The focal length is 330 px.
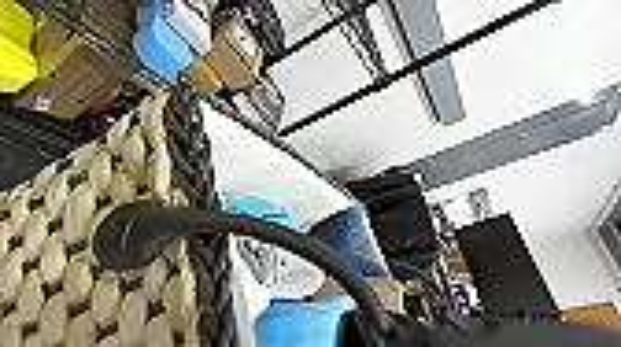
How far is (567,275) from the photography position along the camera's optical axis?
12.677ft

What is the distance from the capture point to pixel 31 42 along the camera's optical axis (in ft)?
2.647

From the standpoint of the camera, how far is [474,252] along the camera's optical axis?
206.3 cm

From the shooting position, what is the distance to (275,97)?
107.3 cm

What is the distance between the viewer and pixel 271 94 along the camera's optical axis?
106.0 centimetres

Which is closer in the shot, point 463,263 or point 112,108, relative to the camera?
point 112,108

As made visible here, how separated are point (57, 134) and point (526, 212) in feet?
11.638

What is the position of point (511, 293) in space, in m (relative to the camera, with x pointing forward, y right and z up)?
(1.875, 1.170, -0.631)

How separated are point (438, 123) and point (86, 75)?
1.533 m

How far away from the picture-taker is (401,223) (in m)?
1.549

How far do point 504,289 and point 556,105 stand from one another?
41.37 inches

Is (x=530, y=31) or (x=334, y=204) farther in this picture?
(x=530, y=31)

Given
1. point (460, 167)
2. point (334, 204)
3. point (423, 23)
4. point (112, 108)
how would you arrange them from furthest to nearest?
point (460, 167)
point (423, 23)
point (112, 108)
point (334, 204)

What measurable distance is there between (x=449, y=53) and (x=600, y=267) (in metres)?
4.412

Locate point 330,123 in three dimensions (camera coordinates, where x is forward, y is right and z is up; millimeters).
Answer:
(1642, 122, 293)

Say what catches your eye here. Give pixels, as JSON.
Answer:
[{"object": "basket", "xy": [75, 241]}]

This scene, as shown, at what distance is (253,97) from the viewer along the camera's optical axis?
0.947 meters

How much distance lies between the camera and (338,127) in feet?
5.483
